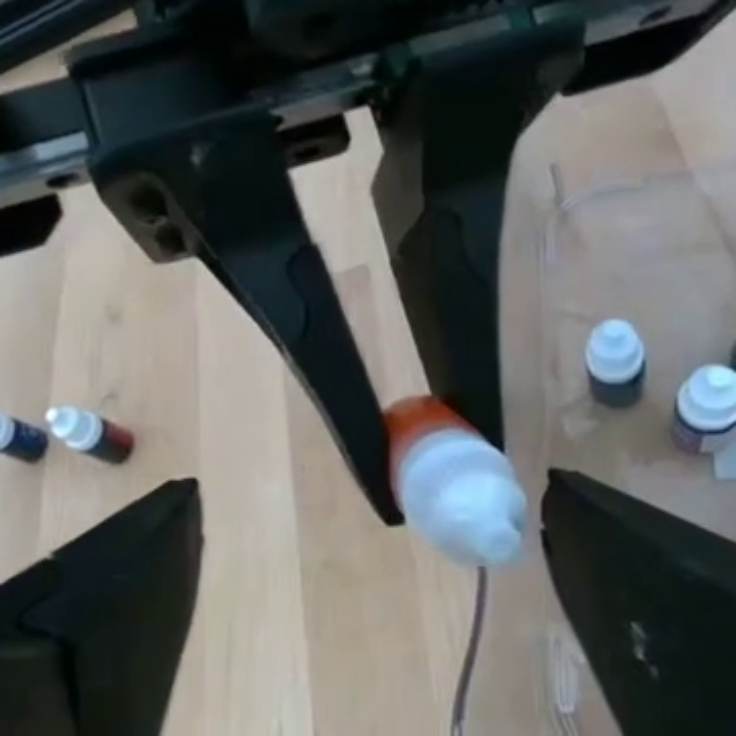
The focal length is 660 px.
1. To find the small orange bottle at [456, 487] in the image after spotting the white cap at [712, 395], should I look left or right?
left
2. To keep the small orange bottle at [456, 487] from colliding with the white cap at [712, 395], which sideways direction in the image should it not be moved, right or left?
right
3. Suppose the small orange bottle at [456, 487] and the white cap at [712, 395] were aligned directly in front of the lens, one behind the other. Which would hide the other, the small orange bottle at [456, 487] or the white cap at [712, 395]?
the small orange bottle
